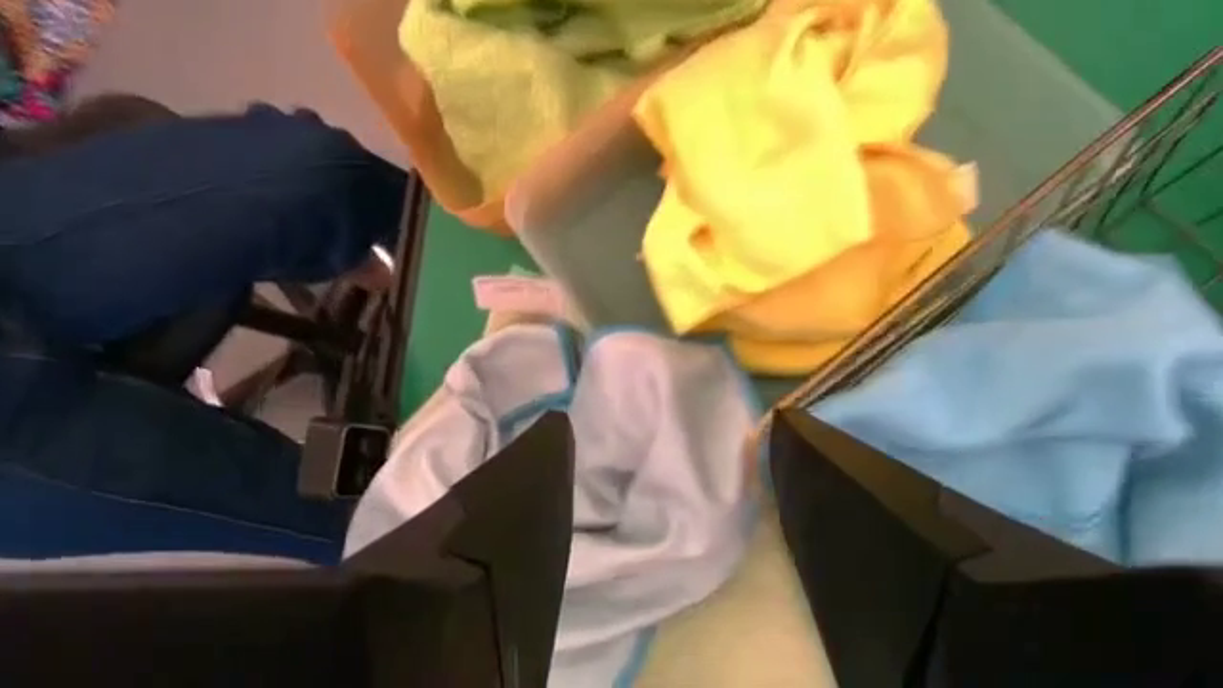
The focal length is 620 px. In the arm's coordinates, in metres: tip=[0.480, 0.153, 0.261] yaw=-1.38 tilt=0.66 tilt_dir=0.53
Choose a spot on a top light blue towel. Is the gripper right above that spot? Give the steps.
Top light blue towel: at (1046, 404)
Where the gripper would land: (734, 484)
Offset right in the picture ≈ 0.115 m
Offset up in the picture ≈ 0.026 m
Picture right, in the arm's axes = (cos(yaw), sin(yaw)) = (cos(-1.38), sin(-1.38)) = (0.190, -0.982)
Picture up, in the arm's axes = (-sin(yaw), cos(yaw)) = (0.982, 0.190)
Move = offset right * picture right + offset up * picture up = 0.115 * (0.190, -0.982) + 0.026 * (0.982, 0.190) = (0.047, -0.108) m
Target = tip + move = (0.480, 0.153) + (0.047, -0.108) = (0.527, 0.045) m
Distance to move = sqrt(0.047^2 + (-0.108)^2) = 0.118 m
Lined up (within 0.02 m)? 0.118 >= 0.02, so no
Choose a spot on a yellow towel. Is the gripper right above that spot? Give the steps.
Yellow towel: at (805, 222)
Where the gripper would land: (734, 484)
Offset right in the picture ≈ 0.037 m
Offset up in the picture ≈ 0.109 m
Picture right, in the arm's axes = (cos(yaw), sin(yaw)) = (cos(-1.38), sin(-1.38)) = (0.190, -0.982)
Picture up, in the arm's axes = (-sin(yaw), cos(yaw)) = (0.982, 0.190)
Move = offset right * picture right + offset up * picture up = 0.037 * (0.190, -0.982) + 0.109 * (0.982, 0.190) = (0.114, -0.016) m
Target = tip + move = (0.480, 0.153) + (0.114, -0.016) = (0.594, 0.137) m
Distance to move = sqrt(0.114^2 + (-0.016)^2) = 0.115 m
Lined up (within 0.02 m)? 0.115 >= 0.02, so no
